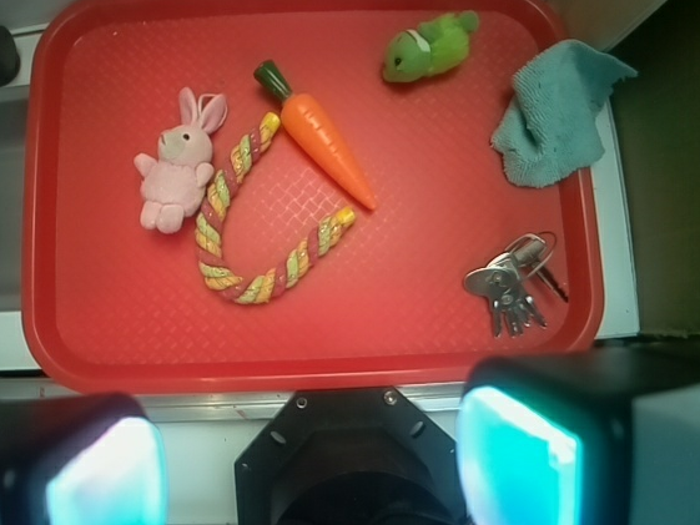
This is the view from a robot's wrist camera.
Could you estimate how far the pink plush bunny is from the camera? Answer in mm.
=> ~268 mm
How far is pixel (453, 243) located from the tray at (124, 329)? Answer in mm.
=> ~244 mm
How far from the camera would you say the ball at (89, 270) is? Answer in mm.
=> I can't tell, because I don't see any ball.
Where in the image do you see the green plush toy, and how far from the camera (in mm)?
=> (431, 45), 285 mm
